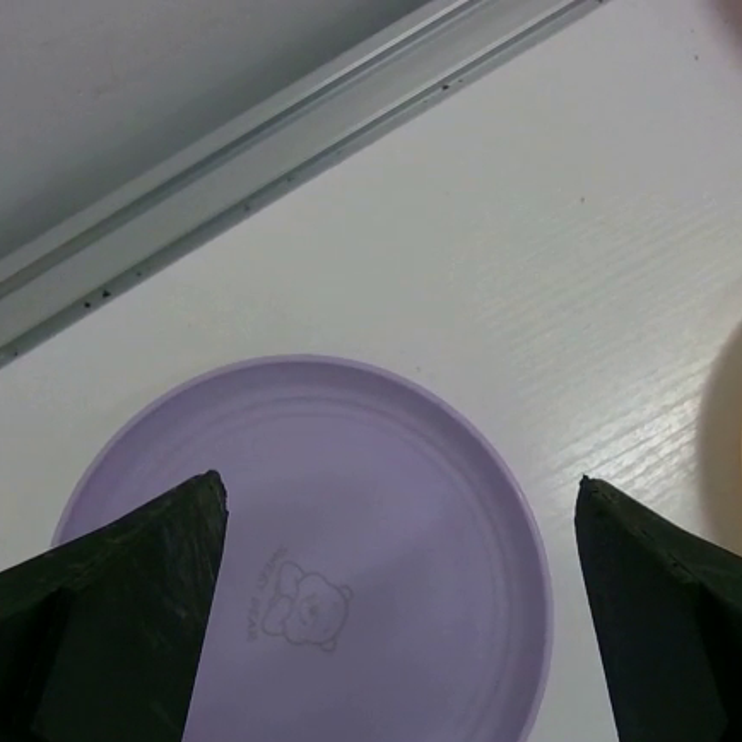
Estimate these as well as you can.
Sharing only one half of the picture, left or right, which half would mostly leave out the metal strip?
(1) left
(2) right

2

Suppose the metal strip stays put and the gripper edges left from the camera's view. Does the gap between them shrink?
(1) no
(2) yes

2

